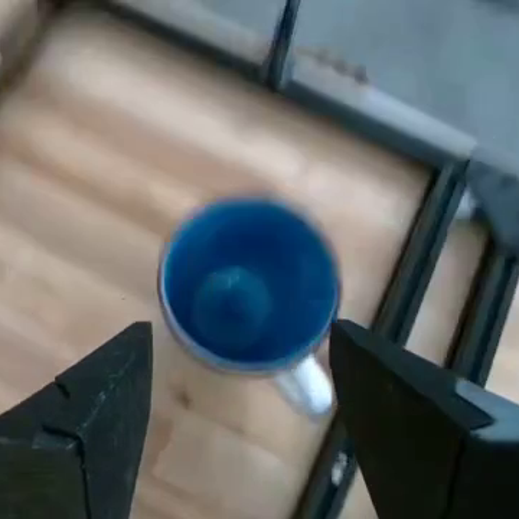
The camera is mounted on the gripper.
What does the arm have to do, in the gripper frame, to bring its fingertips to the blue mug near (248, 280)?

1.9 centimetres right; 6.7 centimetres down; 19.2 centimetres forward

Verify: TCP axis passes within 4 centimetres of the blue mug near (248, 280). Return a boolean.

False

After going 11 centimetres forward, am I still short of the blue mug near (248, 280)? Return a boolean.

True

